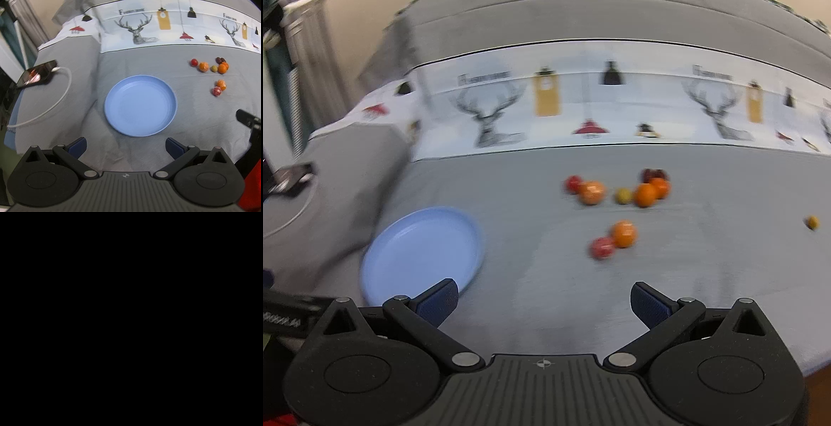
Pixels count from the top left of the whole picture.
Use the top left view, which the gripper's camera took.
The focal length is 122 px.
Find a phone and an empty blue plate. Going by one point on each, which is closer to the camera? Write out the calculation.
Phone: pixel (37, 74), depth ≈ 25.4 cm
Empty blue plate: pixel (140, 106), depth ≈ 34.6 cm
Depths: 25.4 < 34.6
Answer: phone
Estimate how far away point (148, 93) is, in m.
0.362
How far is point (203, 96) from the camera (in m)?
0.328
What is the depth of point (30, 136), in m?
0.187
